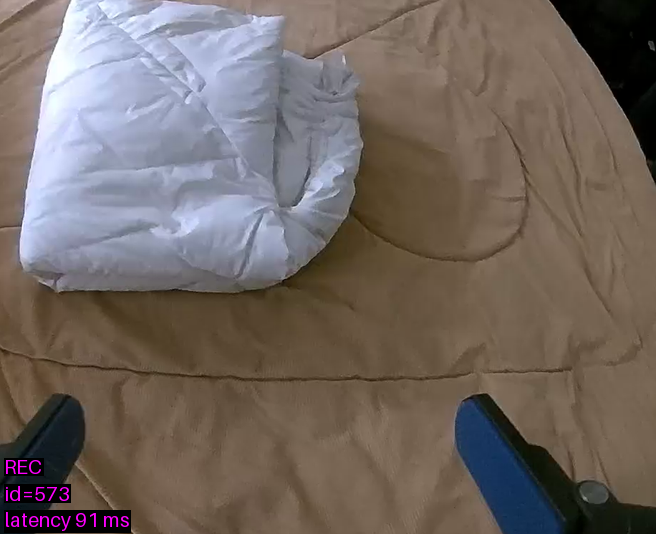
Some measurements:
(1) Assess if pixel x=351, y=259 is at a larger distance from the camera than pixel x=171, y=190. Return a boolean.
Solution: True
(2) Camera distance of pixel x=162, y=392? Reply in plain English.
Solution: The camera sees pixel x=162, y=392 at a depth of 0.333 meters.
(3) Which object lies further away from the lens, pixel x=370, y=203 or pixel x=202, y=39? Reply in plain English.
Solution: Of pixel x=370, y=203 and pixel x=202, y=39, the more remote from the camera is pixel x=370, y=203.
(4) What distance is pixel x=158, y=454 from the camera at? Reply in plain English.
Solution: Relative to the camera, pixel x=158, y=454 sits at a depth of 0.310 meters.
